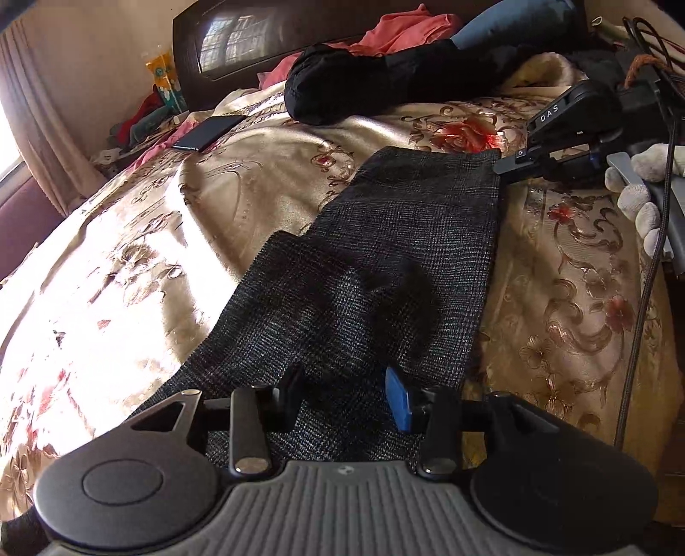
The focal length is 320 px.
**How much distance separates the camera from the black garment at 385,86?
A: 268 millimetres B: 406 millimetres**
B

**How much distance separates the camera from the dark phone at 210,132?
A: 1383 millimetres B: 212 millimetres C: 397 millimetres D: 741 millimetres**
D

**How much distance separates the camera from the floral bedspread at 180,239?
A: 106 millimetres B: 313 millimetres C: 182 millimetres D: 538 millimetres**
B

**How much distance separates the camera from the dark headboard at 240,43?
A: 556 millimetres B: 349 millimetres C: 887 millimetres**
C

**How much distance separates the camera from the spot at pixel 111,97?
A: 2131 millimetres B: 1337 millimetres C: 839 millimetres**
B

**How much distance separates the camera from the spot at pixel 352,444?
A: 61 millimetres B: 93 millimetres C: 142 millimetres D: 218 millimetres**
C

